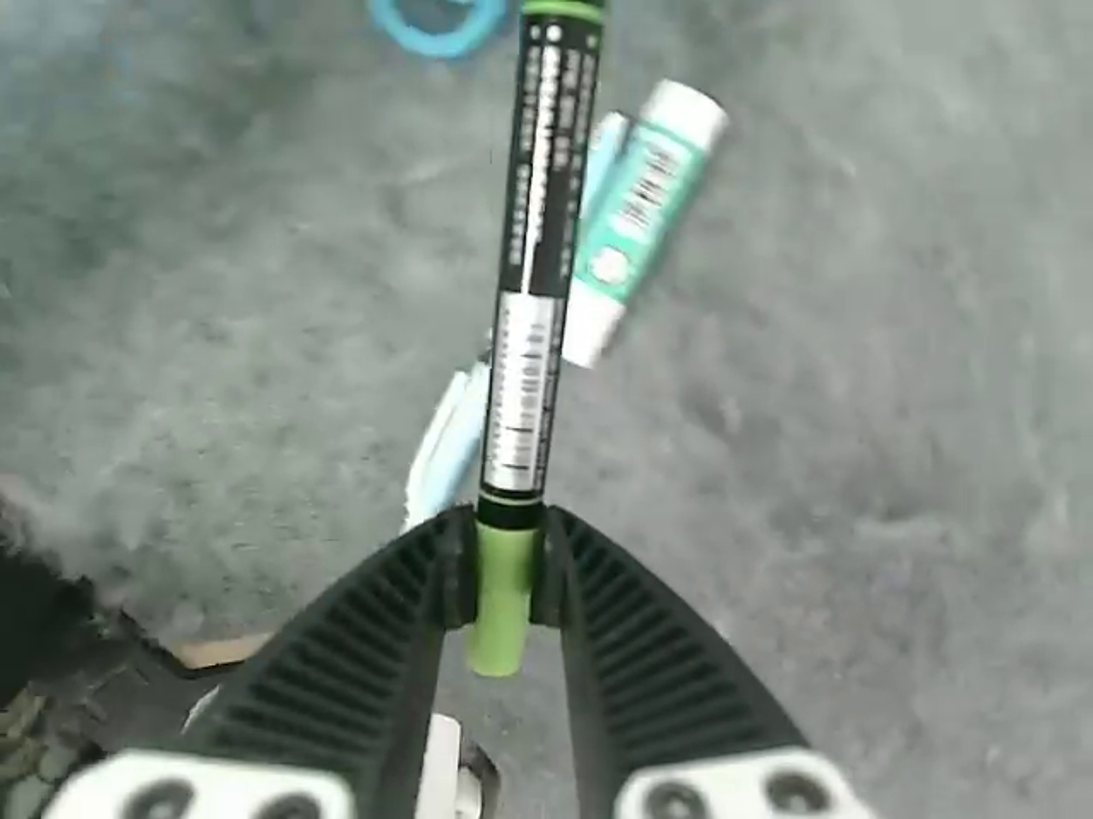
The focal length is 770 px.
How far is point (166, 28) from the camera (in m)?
0.208
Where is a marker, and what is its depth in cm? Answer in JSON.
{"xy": [559, 29], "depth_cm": 10.1}
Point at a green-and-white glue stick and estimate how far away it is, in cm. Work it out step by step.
Location: (658, 171)
Opposite edges: (599, 208), (661, 240)
Size in the image = sqrt((661 - 599)**2 + (240 - 208)**2) = 70 px
Real size ~ 2.0 cm
Distance from the camera = focal length * real size / size in the image = 770 * 2.0 / 70 = 22.0 cm
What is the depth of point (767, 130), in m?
0.228
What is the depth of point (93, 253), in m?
0.219
